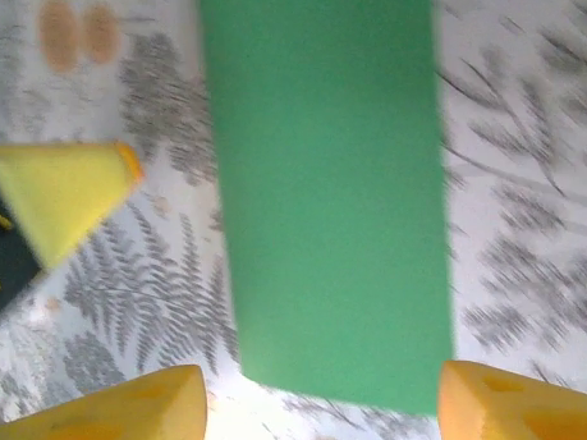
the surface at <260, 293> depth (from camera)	214 mm
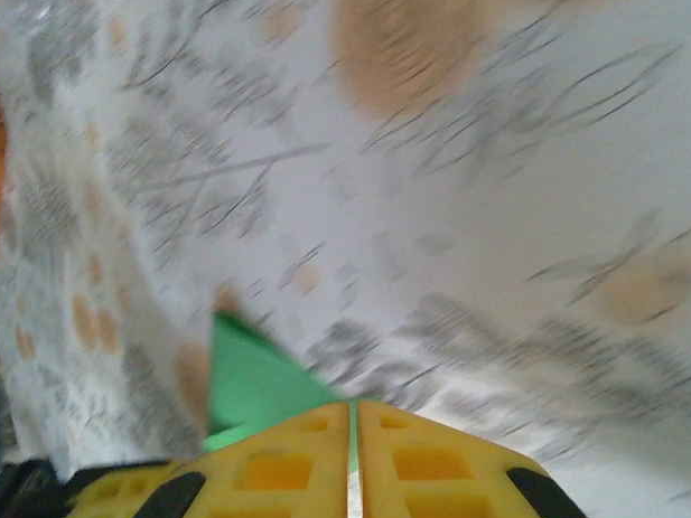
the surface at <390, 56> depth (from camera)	104 mm
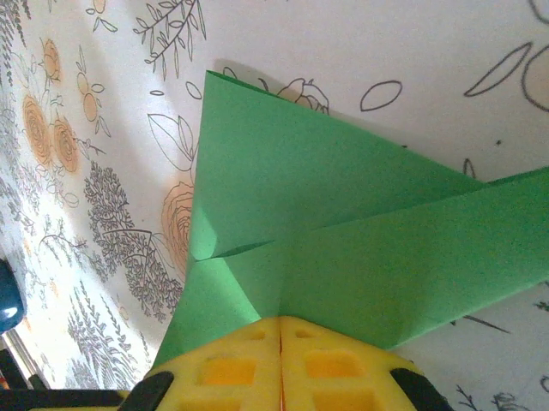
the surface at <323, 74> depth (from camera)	67 mm
